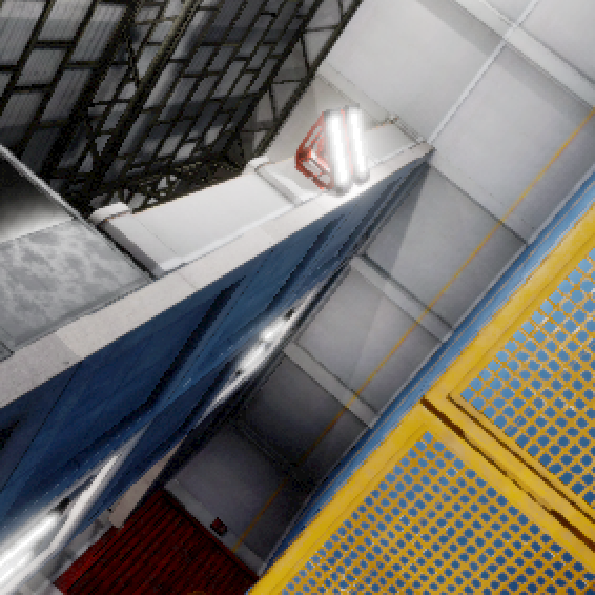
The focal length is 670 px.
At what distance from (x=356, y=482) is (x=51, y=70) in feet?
38.2

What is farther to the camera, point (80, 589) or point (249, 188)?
point (80, 589)

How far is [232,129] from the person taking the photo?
821 inches

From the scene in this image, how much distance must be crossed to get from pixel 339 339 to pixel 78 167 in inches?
396

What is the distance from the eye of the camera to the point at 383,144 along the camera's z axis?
16.5 metres

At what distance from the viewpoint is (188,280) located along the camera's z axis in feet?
28.6

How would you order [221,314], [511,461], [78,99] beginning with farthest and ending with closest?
[78,99] → [221,314] → [511,461]

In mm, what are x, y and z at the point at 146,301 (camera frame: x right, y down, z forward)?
(-1630, -25, 8094)

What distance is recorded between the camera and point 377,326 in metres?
21.5

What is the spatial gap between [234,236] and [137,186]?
9.34 m

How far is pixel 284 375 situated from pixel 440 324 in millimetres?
5947

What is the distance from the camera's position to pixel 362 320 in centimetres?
2165

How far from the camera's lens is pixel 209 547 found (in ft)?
70.4

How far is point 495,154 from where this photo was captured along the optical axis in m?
17.7

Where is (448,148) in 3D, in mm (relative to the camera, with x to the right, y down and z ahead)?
(4304, -4233, 18261)

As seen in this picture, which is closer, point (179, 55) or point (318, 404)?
point (179, 55)

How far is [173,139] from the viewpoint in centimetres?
1826

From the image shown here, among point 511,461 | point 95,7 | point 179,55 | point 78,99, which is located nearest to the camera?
point 511,461

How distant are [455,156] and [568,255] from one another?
17.0 metres

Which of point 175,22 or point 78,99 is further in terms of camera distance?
point 78,99

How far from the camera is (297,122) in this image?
20238 millimetres

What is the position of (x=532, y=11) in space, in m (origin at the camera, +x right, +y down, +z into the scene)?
(6.14, -7.46, 15.93)

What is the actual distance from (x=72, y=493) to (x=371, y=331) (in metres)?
11.1
